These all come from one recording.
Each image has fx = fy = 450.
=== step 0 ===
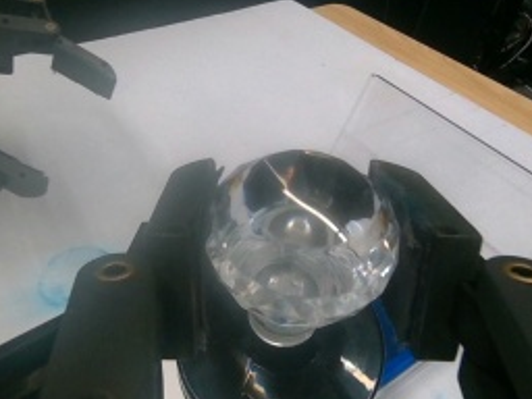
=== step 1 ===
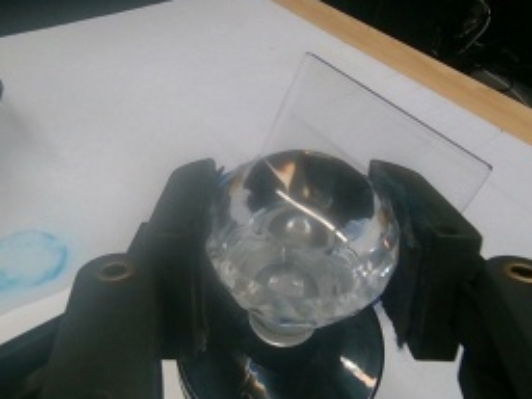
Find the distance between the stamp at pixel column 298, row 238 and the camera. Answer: The depth is 0.083 m.
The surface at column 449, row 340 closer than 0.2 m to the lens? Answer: Yep
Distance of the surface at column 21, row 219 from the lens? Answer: Approximately 0.291 m.
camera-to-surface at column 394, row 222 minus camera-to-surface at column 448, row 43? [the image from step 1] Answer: About -1.669 m.
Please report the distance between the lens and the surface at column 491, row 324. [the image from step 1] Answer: Maybe 0.068 m.
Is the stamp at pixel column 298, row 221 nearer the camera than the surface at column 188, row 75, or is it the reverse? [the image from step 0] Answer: The stamp at pixel column 298, row 221 is nearer.
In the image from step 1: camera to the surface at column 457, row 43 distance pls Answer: The depth is 1.778 m.
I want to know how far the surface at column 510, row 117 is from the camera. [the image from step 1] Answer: 0.462 m or so.
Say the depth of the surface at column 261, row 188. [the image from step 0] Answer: 0.088 m from the camera.
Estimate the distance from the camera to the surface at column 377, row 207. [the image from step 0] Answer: It's 0.086 m away.
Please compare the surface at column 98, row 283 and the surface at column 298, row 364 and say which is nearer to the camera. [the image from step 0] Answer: Looks like the surface at column 98, row 283.
